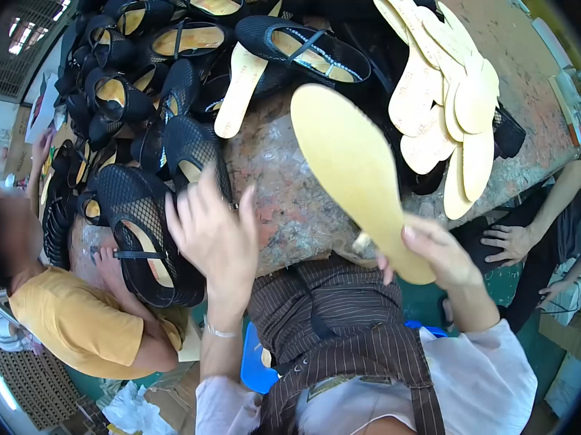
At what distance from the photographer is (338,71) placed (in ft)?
1.00

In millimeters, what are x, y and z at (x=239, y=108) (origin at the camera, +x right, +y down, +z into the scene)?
(-85, -187, 345)

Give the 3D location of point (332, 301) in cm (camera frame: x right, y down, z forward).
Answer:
(8.3, 16.4, 41.3)

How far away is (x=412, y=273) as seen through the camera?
0.751ft

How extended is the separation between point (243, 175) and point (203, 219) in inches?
8.96

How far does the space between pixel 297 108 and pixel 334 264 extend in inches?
14.31

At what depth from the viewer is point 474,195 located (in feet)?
0.73

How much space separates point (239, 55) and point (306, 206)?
0.31m

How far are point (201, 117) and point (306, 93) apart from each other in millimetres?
282

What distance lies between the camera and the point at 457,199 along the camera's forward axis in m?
0.23

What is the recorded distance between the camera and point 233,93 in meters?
0.34

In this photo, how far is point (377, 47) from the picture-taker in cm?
25.1

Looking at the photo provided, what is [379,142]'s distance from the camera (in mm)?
162

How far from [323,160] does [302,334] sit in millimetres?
334

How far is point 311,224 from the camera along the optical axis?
403 mm

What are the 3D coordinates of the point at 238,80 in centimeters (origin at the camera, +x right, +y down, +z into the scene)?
(-8.9, -24.3, 33.4)

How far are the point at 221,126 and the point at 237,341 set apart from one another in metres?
0.35

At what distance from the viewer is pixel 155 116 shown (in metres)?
0.36
